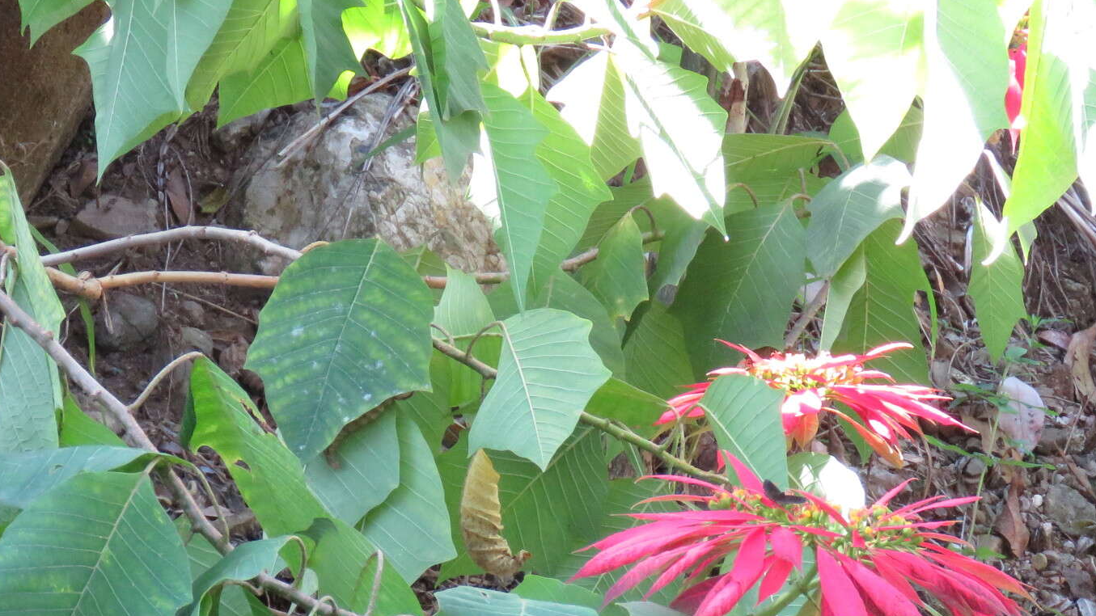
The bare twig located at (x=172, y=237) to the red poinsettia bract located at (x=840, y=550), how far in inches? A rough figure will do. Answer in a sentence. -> The straight-line distance between the bare twig located at (x=172, y=237) and the red poinsettia bract located at (x=840, y=550) is 22 inches.
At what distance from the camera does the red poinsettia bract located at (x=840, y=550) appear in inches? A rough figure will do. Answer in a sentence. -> Seen from the camera, the red poinsettia bract located at (x=840, y=550) lies at a depth of 42 inches.
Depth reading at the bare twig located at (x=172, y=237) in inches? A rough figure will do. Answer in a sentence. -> From the lens, the bare twig located at (x=172, y=237) is about 53 inches away.
